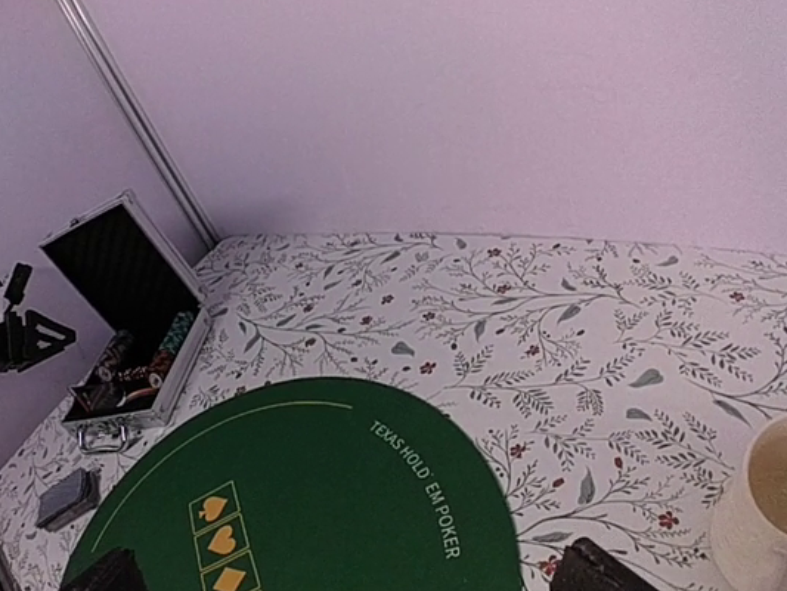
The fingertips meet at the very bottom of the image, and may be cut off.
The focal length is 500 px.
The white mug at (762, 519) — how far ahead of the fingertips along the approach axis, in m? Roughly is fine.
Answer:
I'd say 0.06 m.
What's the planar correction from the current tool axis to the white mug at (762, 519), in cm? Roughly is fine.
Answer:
You'd move 22 cm to the right and 9 cm down.
